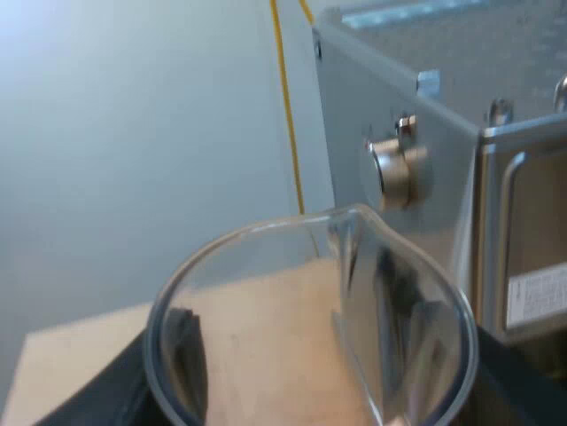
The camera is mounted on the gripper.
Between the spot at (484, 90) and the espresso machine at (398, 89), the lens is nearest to the spot at (484, 90).
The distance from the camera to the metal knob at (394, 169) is 26.3 centimetres.
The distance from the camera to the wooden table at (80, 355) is 61.8 centimetres.
